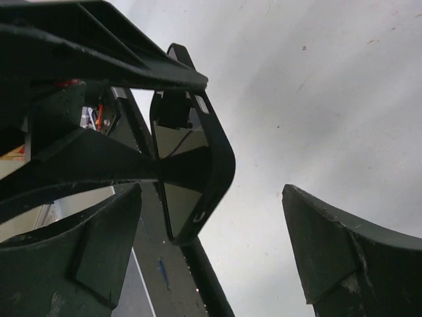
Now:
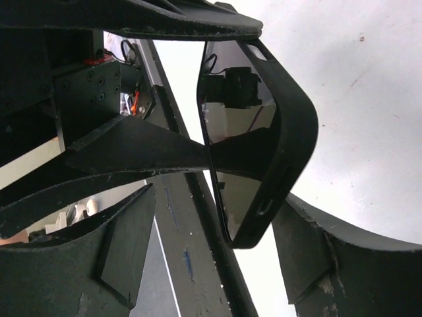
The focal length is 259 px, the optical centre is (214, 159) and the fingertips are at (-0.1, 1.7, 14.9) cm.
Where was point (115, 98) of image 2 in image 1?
[78, 114]
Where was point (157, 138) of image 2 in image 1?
[115, 151]
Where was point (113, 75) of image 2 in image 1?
[79, 95]
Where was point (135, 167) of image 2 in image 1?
[96, 177]
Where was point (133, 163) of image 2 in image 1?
[95, 174]
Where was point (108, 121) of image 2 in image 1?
[69, 133]
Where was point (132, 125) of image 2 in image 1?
[92, 138]
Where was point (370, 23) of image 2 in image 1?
[310, 34]
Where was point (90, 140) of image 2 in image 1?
[54, 151]
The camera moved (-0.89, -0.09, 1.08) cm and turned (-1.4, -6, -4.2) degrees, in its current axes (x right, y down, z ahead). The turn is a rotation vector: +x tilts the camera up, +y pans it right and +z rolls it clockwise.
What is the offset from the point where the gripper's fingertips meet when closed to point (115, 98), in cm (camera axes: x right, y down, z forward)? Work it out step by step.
In image 1: (78, 114)
Lens distortion: small
Corrected for the turn = (78, 114) rotated by (1.4, 6, 4.2) degrees = (114, 101)
Parallax in y = 101 − 98 = 3 px, too small to triangulate
Depth by eye ≈ 16.6 cm
Right of the camera = (x − centre x) × depth / focal length = (115 − 214) × 16.6 / 259 = -6.3 cm
Down from the camera = (y − centre y) × depth / focal length = (98 − 159) × 16.6 / 259 = -3.9 cm
Offset = (right, down, depth) − fingertips = (-6.3, -3.9, 16.6) − (-0.1, 1.7, 14.9) = (-6.2, -5.6, 1.7) cm
Between the fingers? no
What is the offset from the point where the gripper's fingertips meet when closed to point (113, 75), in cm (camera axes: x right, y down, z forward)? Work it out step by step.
In image 1: (79, 95)
Lens distortion: small
Corrected for the turn = (79, 95) rotated by (1.4, 6, 4.2) degrees = (116, 83)
Parallax in y = 83 − 75 = 8 px, too small to triangulate
Depth by eye ≈ 15.6 cm
Right of the camera = (x − centre x) × depth / focal length = (113 − 214) × 15.6 / 259 = -6.1 cm
Down from the camera = (y − centre y) × depth / focal length = (75 − 159) × 15.6 / 259 = -5.1 cm
Offset = (right, down, depth) − fingertips = (-6.1, -5.1, 15.6) − (-0.1, 1.7, 14.9) = (-6.0, -6.8, 0.7) cm
Between the fingers? no
